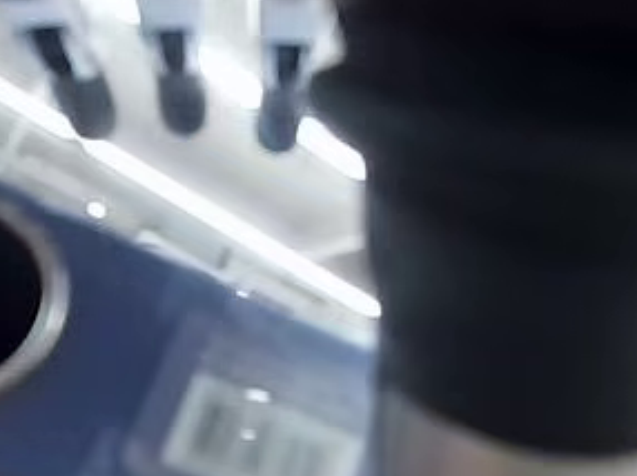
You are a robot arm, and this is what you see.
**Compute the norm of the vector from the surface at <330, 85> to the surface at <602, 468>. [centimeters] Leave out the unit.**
5.2

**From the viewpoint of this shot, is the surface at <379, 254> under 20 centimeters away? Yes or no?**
Yes.

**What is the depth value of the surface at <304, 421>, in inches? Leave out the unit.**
3.9

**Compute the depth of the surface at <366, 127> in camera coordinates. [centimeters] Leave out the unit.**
6.3

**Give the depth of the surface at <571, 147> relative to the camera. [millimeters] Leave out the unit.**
53

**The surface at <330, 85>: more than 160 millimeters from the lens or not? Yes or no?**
No.

